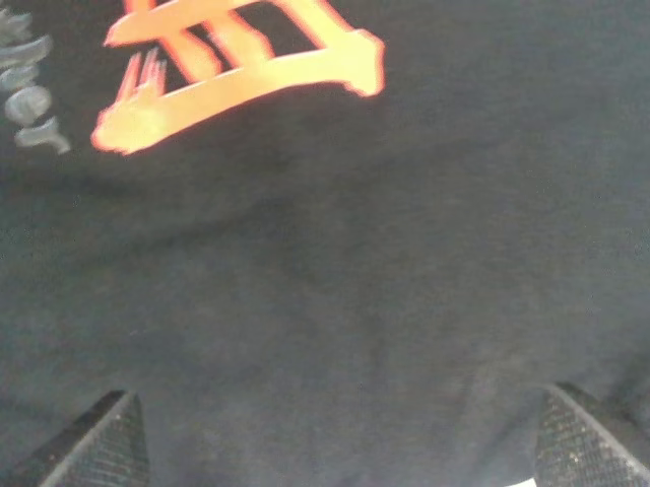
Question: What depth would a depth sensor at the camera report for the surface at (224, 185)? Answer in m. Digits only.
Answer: 0.155

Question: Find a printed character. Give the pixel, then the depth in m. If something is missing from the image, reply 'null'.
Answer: (244, 71), 0.150 meters

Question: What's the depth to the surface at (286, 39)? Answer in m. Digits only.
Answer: 0.150

